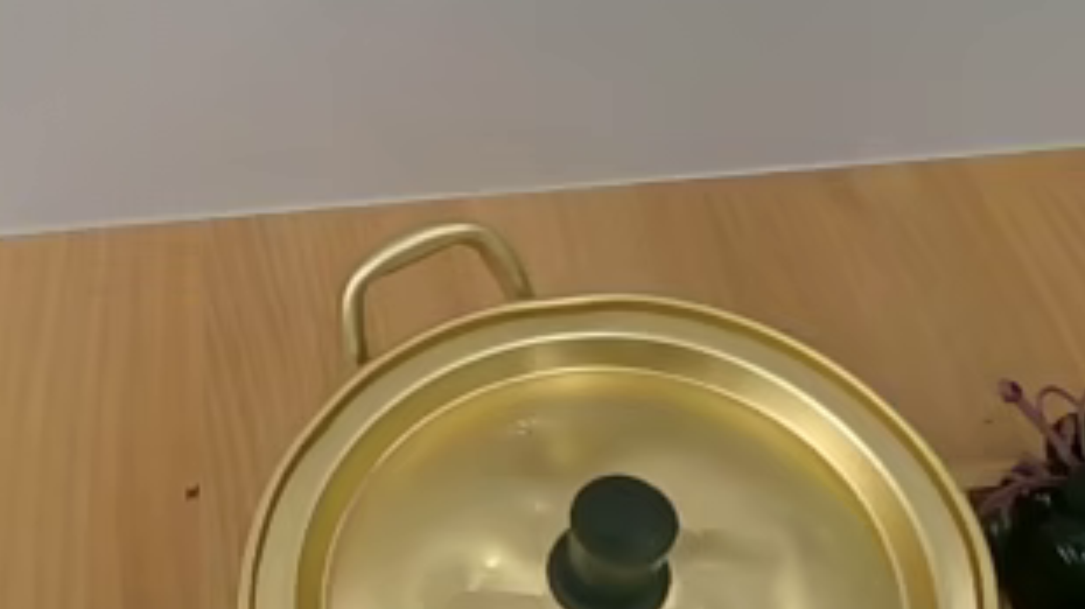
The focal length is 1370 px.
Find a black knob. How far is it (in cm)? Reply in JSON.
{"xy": [607, 561], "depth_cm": 28.7}
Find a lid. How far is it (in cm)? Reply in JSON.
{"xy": [691, 568], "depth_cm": 31.2}
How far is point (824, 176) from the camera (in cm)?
50.1
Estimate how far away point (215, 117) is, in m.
0.46
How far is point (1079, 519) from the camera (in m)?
0.34
